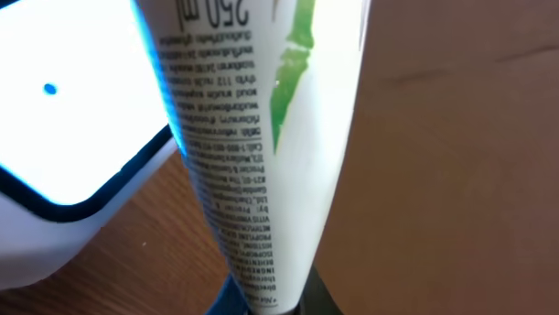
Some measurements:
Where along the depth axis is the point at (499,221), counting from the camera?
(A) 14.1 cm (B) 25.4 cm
B
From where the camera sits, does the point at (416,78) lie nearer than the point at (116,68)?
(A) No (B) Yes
A
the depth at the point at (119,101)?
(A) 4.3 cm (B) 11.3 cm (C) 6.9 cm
B
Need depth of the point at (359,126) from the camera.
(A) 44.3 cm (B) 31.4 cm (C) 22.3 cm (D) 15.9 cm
C
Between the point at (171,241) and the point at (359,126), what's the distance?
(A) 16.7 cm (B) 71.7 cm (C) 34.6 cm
A
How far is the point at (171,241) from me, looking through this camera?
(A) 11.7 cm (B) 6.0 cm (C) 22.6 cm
C
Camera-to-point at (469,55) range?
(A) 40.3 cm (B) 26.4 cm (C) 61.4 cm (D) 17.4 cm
D
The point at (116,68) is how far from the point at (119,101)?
1.2 cm
